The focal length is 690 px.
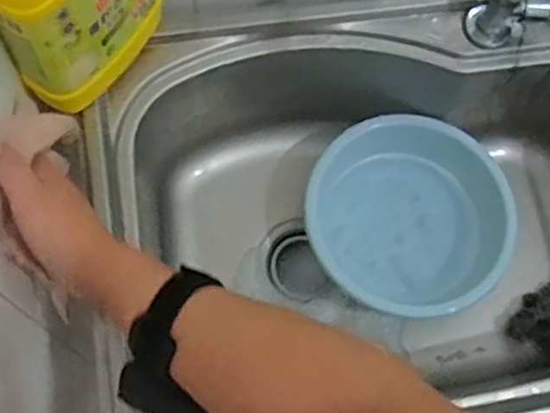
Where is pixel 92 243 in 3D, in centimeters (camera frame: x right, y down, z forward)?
(-12.0, 2.5, 45.2)

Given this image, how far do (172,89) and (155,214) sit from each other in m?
0.134

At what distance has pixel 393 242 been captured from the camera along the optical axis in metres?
0.786

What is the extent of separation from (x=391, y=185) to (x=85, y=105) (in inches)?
14.06

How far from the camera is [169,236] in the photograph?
0.758 metres

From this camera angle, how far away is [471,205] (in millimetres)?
769

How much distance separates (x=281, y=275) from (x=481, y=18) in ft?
1.156

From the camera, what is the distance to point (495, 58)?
704 millimetres

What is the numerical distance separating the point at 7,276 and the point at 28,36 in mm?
174

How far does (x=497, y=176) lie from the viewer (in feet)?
2.464

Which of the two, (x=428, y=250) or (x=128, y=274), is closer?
(x=128, y=274)

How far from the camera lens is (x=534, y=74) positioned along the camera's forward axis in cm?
74.6

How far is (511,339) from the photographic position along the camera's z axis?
77.4 cm

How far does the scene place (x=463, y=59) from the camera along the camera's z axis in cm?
70.1

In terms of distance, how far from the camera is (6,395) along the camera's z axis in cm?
45.1

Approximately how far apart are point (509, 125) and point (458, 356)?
279 millimetres

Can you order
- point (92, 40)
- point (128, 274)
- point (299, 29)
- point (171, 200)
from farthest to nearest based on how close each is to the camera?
1. point (171, 200)
2. point (299, 29)
3. point (92, 40)
4. point (128, 274)

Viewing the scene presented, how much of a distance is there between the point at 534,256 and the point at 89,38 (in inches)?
21.41

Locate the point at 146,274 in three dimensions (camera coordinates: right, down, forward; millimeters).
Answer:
(-84, 44, 451)

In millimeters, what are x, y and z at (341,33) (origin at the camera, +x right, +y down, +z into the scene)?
(67, -174, 691)

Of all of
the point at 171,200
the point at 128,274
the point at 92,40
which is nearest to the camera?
the point at 128,274

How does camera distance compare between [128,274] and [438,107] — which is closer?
[128,274]

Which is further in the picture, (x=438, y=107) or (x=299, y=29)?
(x=438, y=107)
